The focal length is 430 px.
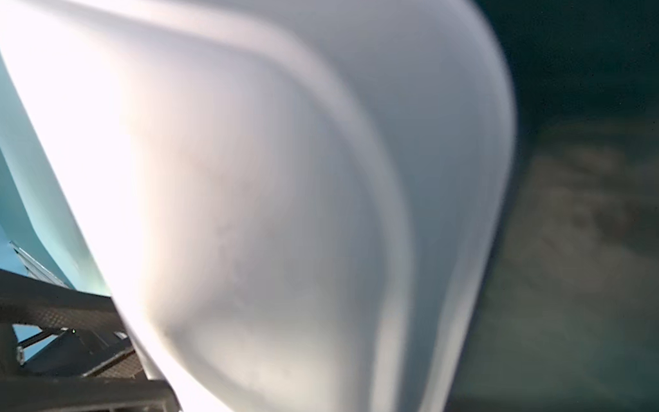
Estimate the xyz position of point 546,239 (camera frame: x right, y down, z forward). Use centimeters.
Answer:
(2.7, 0.4, 6.3)

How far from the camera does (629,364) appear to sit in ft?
0.21

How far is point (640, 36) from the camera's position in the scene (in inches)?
1.91

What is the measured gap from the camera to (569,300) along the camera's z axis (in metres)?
0.07

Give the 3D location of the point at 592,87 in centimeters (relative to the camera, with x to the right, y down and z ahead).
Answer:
(2.7, -1.2, 5.2)

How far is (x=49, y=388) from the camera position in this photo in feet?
0.35

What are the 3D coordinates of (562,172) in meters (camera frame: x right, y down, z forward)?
(0.027, -0.004, 0.058)

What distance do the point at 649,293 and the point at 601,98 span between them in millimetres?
23

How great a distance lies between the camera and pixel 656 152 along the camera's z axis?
5.2 cm

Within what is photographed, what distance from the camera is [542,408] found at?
7.7 cm

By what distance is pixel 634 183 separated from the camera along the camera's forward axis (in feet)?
0.18

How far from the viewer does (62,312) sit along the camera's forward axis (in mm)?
136

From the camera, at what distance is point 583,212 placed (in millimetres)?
59
